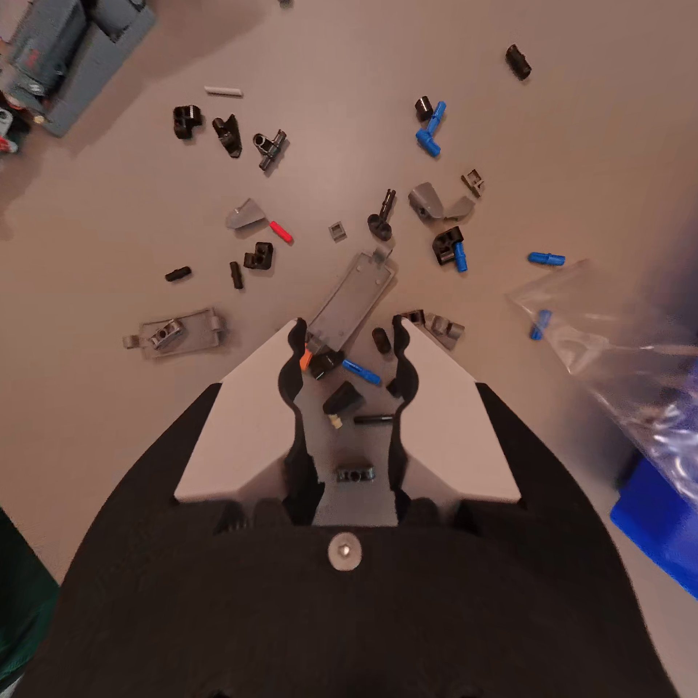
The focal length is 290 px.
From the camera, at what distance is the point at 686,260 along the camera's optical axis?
0.475 ft

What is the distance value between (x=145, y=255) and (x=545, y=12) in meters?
0.264

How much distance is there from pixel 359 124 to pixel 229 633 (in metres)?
0.213

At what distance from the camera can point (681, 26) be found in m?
0.141

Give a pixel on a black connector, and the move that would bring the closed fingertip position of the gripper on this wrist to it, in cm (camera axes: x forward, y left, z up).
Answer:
(341, 400), offset (1.7, 0.5, -4.5)

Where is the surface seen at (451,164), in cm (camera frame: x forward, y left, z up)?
(16.1, -5.7, 10.1)

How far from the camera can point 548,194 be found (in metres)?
0.154

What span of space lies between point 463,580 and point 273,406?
5.7 cm

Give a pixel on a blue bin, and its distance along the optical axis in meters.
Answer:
(657,529), 0.110 meters

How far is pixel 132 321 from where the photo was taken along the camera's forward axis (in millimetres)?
198

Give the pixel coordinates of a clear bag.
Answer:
[589,325]

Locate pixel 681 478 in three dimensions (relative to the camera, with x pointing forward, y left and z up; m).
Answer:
(0.096, -0.109, -0.043)

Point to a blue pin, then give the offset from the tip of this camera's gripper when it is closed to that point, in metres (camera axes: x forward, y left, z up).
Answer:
(360, 372), offset (0.016, -0.006, -0.028)

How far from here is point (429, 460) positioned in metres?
0.069

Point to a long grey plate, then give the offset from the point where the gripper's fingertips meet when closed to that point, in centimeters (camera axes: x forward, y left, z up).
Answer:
(351, 298), offset (1.9, -0.1, 1.5)

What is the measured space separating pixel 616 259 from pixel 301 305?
16.9 cm

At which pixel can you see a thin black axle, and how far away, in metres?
[374,418], 0.169 metres

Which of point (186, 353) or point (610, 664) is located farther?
point (186, 353)

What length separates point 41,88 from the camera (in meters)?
0.176

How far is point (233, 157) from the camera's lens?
0.594 feet

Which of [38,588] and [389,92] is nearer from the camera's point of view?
[389,92]

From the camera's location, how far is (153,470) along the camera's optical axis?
6.6 centimetres

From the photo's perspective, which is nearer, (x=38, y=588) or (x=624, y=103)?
(x=624, y=103)
